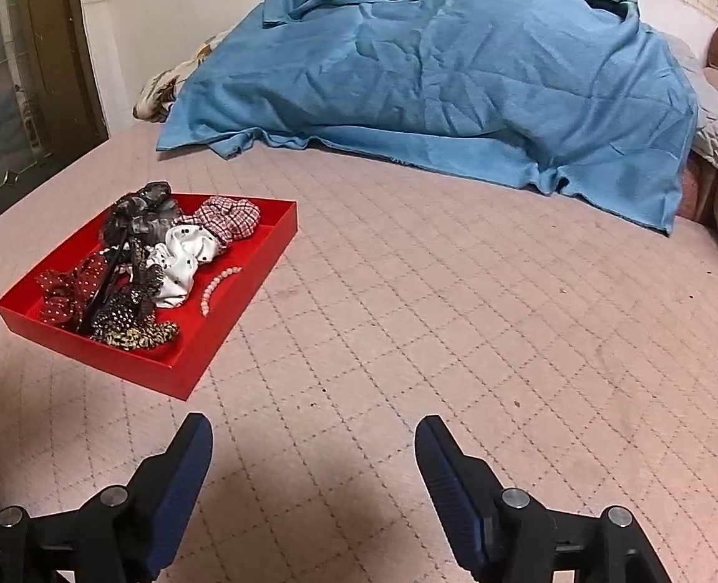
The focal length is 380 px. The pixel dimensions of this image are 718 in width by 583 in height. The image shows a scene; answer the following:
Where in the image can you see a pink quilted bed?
(445, 327)

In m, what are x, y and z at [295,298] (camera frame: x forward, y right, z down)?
(0.323, -0.053, 0.006)

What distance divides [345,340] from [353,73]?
0.488 meters

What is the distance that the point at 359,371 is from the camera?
0.263 m

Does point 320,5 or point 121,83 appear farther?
point 121,83

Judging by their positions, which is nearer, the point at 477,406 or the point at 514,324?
the point at 477,406

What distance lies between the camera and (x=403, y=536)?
17.1 centimetres

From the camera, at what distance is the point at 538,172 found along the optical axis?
550 mm

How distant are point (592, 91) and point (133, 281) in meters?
0.672

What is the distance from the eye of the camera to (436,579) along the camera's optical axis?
152mm

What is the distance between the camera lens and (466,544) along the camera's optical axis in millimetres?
66

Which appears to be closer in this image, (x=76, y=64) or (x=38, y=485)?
(x=38, y=485)

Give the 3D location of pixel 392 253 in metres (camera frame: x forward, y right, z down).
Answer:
(0.382, 0.034, -0.038)

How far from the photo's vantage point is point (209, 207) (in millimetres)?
384

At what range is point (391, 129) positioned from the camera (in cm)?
60.4

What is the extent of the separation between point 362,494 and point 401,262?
0.757 ft

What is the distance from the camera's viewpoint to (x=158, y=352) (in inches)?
10.19

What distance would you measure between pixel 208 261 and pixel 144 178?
36.2 cm
